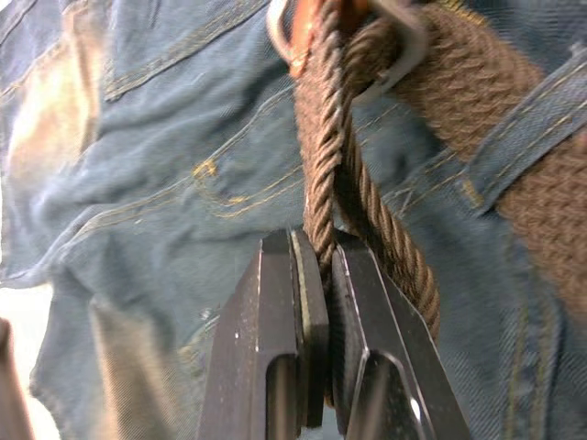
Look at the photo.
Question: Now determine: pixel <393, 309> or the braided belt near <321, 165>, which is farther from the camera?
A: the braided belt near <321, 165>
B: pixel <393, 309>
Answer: A

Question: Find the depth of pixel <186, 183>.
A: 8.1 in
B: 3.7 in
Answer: A

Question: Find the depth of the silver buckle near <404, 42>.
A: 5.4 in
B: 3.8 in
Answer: B

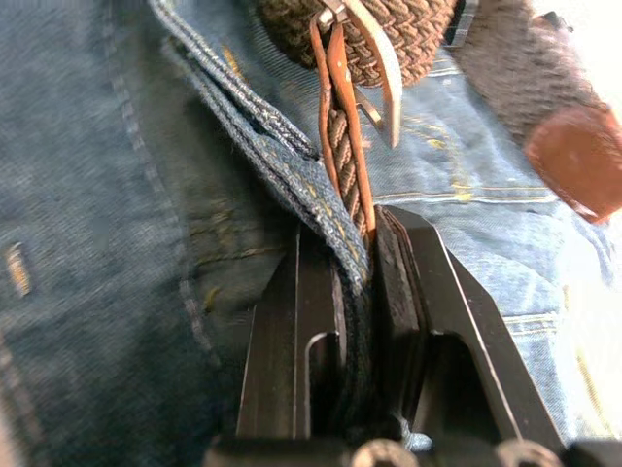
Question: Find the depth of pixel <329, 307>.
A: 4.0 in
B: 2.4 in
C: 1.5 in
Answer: B

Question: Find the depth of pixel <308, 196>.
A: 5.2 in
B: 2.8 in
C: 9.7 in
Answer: B

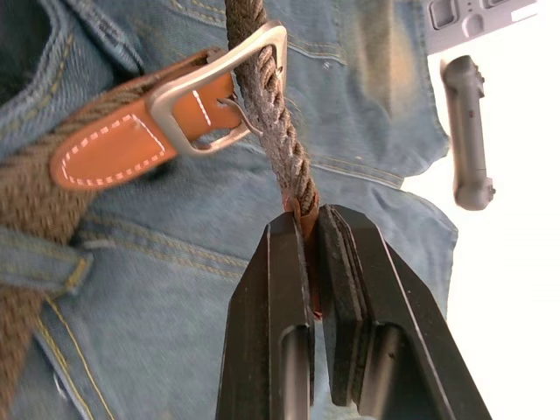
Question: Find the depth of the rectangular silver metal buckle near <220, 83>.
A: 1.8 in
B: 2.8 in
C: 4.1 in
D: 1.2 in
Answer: C

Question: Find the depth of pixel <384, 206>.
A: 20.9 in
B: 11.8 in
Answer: B

